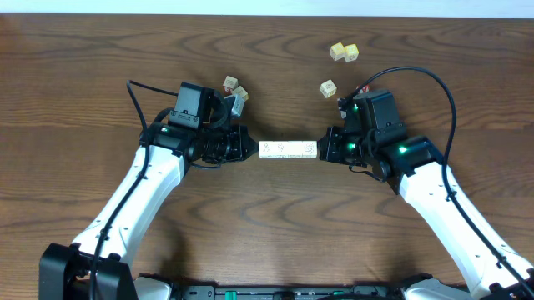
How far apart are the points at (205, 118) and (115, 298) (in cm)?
32.5
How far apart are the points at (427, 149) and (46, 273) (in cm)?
50.4
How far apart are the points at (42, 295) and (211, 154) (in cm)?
33.6
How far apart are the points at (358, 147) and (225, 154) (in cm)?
23.8
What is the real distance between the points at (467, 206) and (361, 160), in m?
0.205
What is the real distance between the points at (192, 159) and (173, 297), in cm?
28.4
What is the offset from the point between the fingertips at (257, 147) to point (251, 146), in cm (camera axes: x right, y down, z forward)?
-1.2, -0.3, -0.9
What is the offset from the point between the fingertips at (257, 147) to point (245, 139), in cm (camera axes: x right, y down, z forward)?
-2.2, -1.6, -3.4
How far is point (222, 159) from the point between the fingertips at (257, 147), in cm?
10.2
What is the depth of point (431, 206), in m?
0.497
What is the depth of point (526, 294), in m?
0.461
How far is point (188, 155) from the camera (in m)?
0.570
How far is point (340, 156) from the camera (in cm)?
70.2
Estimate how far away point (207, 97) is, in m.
0.632
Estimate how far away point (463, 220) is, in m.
0.469
